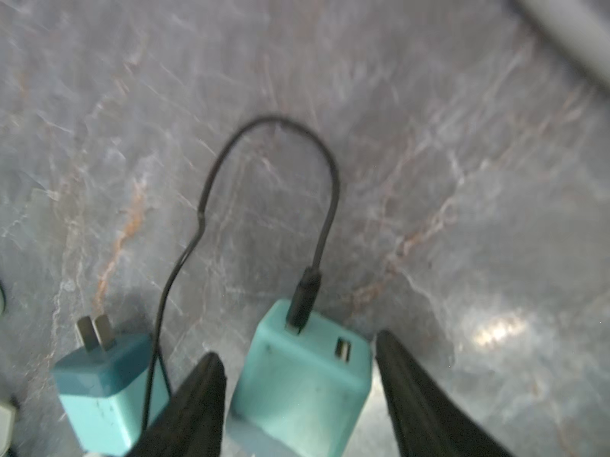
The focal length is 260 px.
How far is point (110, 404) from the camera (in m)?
0.113
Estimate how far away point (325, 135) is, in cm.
10.4
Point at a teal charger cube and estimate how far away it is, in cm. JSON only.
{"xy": [303, 380], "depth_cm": 8.2}
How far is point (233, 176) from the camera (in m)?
0.117
